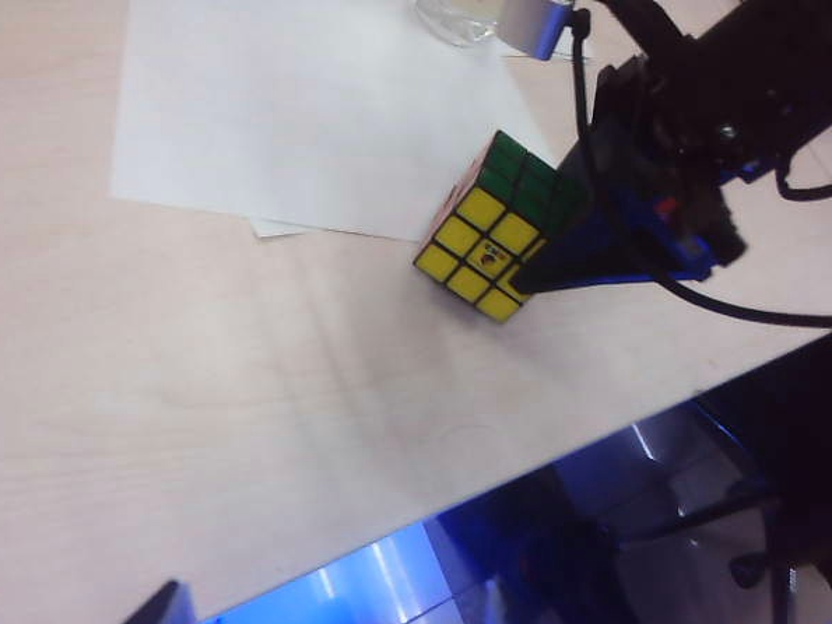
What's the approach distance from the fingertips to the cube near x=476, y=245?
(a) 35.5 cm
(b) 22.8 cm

(b)

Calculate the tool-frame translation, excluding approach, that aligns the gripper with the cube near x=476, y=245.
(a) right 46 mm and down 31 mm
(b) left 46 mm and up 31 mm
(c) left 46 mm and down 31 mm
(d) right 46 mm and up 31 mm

(a)

